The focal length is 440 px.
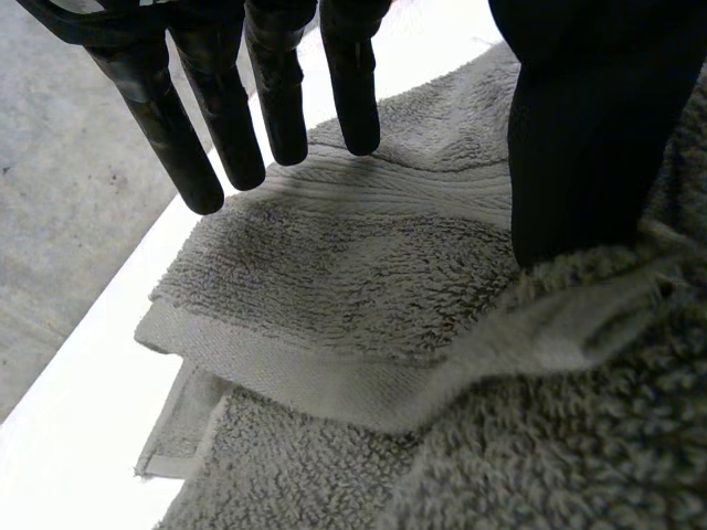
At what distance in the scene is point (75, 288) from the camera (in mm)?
547

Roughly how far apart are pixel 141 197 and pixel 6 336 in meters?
0.24

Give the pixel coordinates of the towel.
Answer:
[333,287]

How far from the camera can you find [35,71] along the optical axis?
1.770ft

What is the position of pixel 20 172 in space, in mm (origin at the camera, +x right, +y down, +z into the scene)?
(-403, -116, 518)

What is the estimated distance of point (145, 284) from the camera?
43.6cm

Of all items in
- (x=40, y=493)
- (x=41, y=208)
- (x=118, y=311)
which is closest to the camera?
(x=40, y=493)

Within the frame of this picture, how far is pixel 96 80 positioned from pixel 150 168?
0.432ft

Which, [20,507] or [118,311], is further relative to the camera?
[118,311]

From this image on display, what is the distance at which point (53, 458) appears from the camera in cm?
30.9

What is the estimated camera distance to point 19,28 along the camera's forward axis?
1.744 feet

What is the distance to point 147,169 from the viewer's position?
24.64 inches

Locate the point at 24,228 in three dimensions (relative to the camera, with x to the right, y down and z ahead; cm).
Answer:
(-39.6, -4.9, 51.6)

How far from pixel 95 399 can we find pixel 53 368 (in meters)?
0.21

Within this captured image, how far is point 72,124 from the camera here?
562 mm

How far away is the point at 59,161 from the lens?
54.8 centimetres

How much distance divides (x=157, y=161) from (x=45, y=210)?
0.16 metres

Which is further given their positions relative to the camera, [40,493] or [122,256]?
[122,256]
